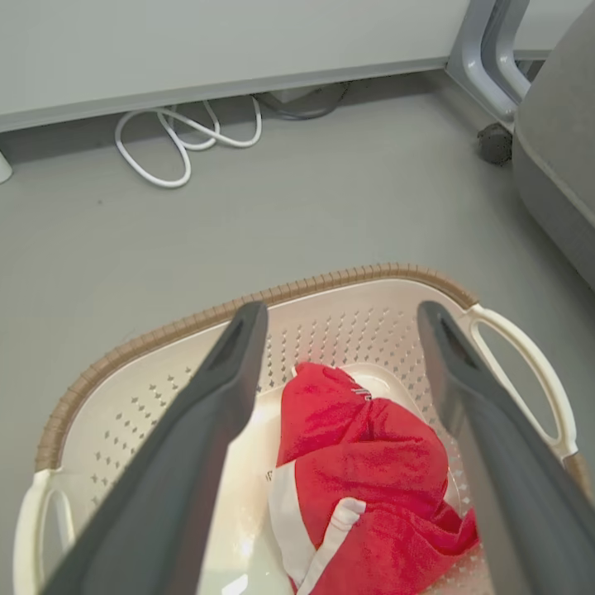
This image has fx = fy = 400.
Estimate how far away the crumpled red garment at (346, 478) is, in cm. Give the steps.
True size ≈ 13.9 cm
Edges: (271, 478), (449, 478)
Apparent size = 449 - 271 = 178 px
Depth = focal length × true size / apparent size = 400 × 13.9 / 178 = 31.2 cm
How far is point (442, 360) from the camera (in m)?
0.083
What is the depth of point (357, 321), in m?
0.340
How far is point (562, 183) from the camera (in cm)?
45.2
